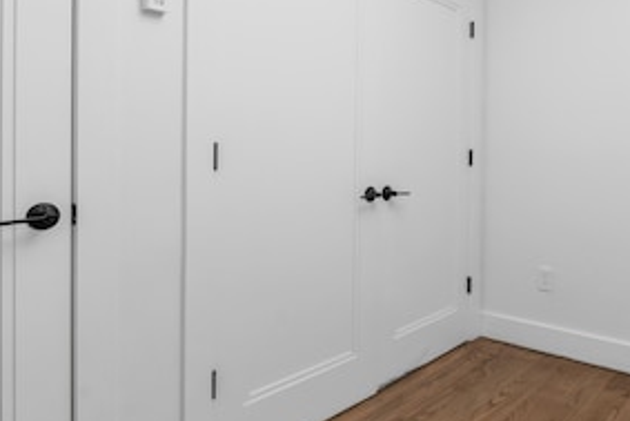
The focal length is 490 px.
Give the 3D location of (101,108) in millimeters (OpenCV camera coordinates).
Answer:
(-558, -310, 1621)

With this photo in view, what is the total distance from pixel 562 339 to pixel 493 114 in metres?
1.40

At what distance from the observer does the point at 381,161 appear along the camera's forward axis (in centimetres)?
241

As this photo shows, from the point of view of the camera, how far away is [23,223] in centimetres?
156

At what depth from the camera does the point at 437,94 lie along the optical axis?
8.64ft

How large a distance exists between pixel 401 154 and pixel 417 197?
264 mm

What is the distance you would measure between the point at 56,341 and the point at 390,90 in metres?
1.61

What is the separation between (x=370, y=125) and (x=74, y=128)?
1190 mm

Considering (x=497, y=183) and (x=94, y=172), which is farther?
(x=497, y=183)

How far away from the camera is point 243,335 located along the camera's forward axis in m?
2.02

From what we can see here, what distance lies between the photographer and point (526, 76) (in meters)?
2.63

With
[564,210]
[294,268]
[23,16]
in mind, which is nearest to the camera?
[23,16]

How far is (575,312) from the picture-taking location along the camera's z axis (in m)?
2.53

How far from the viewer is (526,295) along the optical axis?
2.77 meters

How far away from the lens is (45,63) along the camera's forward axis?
1.55 m

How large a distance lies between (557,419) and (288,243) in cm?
138

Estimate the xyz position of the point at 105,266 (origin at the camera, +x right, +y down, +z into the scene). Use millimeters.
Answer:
(-544, 142, 1679)

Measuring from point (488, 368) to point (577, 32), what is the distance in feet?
6.33

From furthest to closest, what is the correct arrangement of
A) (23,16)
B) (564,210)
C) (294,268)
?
(564,210) → (294,268) → (23,16)

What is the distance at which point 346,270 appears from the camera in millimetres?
2323

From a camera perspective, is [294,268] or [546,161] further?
[546,161]

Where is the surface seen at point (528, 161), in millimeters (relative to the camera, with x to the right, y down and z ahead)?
(1295, -293, 2680)

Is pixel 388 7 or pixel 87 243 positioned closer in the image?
pixel 87 243
